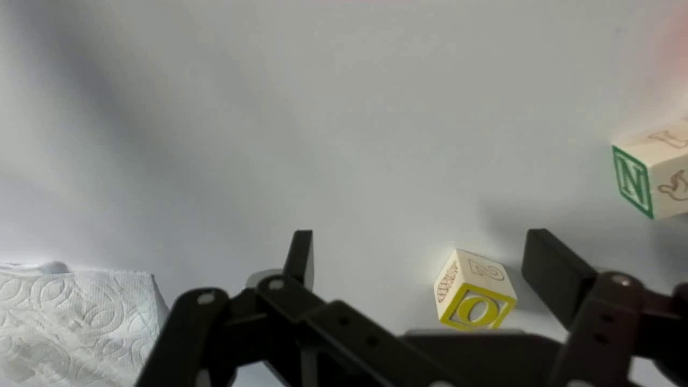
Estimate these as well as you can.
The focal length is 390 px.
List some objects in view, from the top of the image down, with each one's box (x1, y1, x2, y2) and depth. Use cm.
- wooden alphabet block: [613, 120, 688, 219]; 15.9 cm
- wooden alphabet block: [434, 249, 517, 331]; 19.5 cm
- white paper towel: [0, 271, 160, 387]; 27.6 cm

